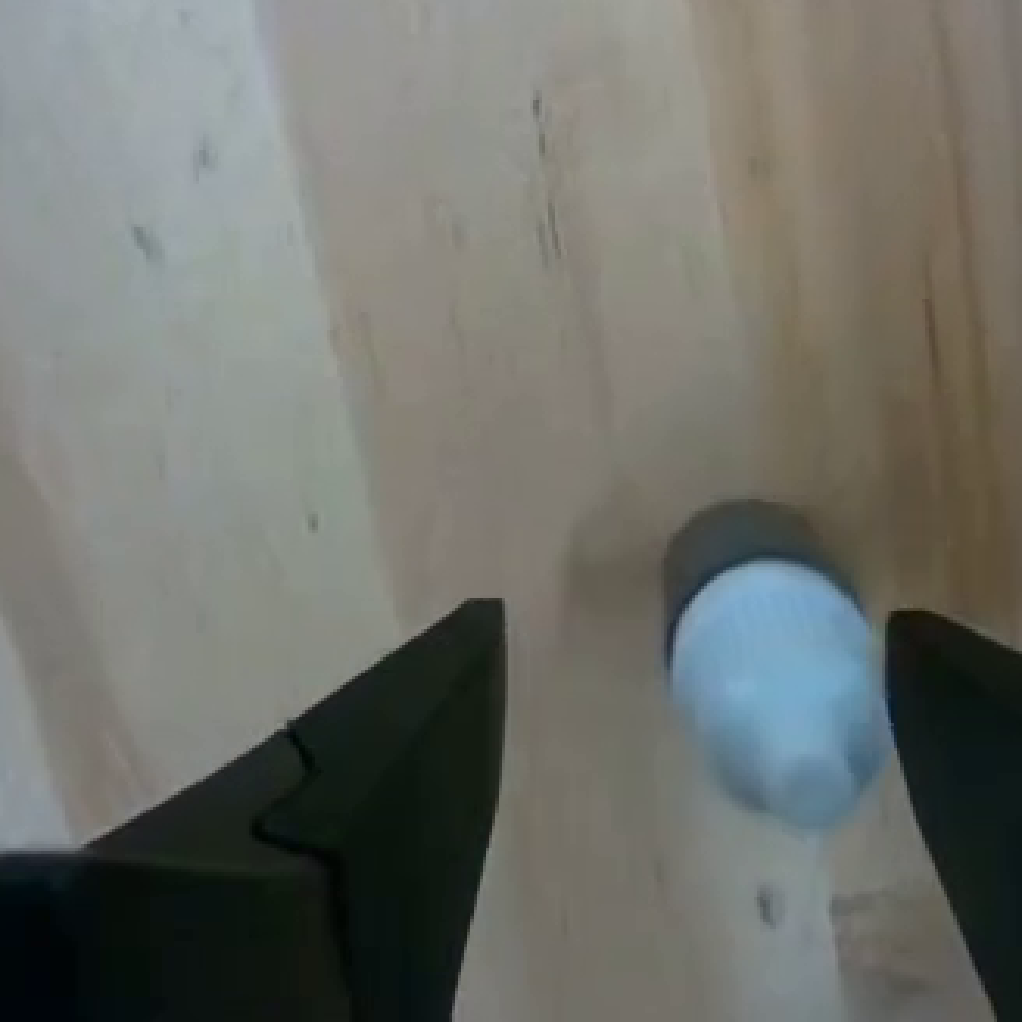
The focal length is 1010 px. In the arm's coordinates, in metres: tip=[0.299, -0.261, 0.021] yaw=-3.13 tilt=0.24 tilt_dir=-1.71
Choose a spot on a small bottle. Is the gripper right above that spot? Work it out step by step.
Small bottle: at (774, 671)
Going straight down, the gripper lands at: (700, 646)
Offset right in the image ≈ 0.003 m
Offset up in the image ≈ 0.004 m
Image right, in the arm's axes = (cos(yaw), sin(yaw)) = (cos(-3.13), sin(-3.13)) = (-1.000, -0.012)
Image up, in the arm's axes = (-sin(yaw), cos(yaw)) = (0.012, -1.000)
Move = offset right × image right + offset up × image up = 0.003 × (-1.000, -0.012) + 0.004 × (0.012, -1.000) = (-0.003, -0.004) m
Goal = tip + move = (0.299, -0.261) + (-0.003, -0.004) = (0.296, -0.265) m
Distance to move = √((-0.003)² + (-0.004)²) = 0.005 m
Lined up (within 0.02 m)? 0.005 < 0.02, so yes
